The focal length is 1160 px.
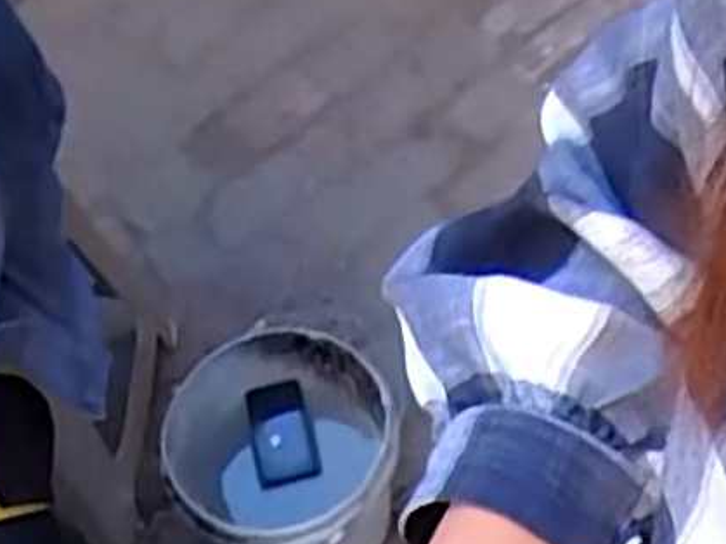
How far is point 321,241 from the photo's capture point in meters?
1.742

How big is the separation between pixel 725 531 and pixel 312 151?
4.909 ft

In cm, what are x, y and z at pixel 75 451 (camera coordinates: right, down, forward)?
(-34.6, 21.6, 141.3)

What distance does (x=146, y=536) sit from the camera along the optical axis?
4.814 feet

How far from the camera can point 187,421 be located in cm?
140.6

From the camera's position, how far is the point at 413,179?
175.6 centimetres

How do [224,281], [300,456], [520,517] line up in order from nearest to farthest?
[520,517] < [300,456] < [224,281]

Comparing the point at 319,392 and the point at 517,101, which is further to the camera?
the point at 517,101

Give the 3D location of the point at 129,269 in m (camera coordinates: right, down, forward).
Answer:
(-0.327, -0.004, 1.645)

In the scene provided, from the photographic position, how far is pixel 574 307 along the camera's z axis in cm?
39.0

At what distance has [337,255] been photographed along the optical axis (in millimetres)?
1751

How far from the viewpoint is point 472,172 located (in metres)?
1.773

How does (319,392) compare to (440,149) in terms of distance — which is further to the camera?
(440,149)

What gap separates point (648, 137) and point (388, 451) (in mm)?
953

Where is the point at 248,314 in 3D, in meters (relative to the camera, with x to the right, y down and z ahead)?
(-0.166, 0.062, 1.705)

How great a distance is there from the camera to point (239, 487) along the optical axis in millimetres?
1480

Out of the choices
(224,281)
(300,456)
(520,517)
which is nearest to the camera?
(520,517)

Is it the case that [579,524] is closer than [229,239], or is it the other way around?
[579,524]

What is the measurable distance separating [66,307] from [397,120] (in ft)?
2.743

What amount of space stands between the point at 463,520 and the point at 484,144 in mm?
1417

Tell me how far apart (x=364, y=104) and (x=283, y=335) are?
56.4 centimetres

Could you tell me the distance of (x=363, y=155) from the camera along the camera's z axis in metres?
1.756

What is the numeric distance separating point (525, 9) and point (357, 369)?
81.5 cm
